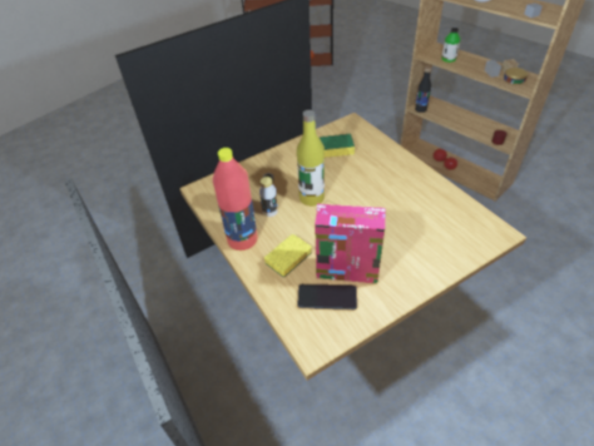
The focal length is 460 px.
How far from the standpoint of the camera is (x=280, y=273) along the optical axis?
3.899 ft

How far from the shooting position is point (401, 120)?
2.744 m

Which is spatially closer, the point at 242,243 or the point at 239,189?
the point at 239,189

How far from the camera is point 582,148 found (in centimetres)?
249.4

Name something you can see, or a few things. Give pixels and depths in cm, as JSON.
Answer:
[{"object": "sponge", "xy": [337, 144], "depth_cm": 149.0}, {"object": "box", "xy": [349, 242], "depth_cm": 106.1}, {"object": "bottle", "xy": [268, 197], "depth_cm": 128.0}]

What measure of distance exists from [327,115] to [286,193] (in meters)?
1.546

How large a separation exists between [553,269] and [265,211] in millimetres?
1354

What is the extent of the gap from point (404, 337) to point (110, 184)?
172.6 centimetres

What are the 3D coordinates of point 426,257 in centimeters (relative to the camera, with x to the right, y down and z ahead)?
(33.6, 8.9, 121.4)

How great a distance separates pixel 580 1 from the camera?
5.429ft

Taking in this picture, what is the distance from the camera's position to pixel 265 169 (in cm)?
148.1

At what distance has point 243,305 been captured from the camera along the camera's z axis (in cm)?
192.8

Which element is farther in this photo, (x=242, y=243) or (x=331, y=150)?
(x=331, y=150)

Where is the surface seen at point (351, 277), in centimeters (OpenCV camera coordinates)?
(13.5, 13.6, 115.9)

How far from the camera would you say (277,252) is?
1209 millimetres

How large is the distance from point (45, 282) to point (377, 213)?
5.570 feet

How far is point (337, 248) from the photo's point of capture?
108.3 centimetres
